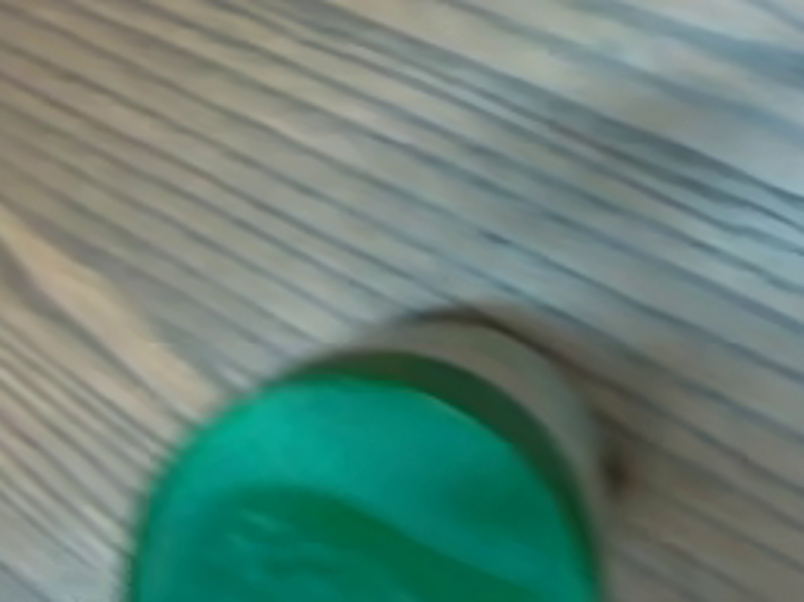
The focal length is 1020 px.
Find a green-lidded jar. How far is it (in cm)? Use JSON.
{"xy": [366, 581], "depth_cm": 13.2}
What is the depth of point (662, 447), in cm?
20.3
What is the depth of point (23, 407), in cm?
24.2
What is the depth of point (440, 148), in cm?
21.2
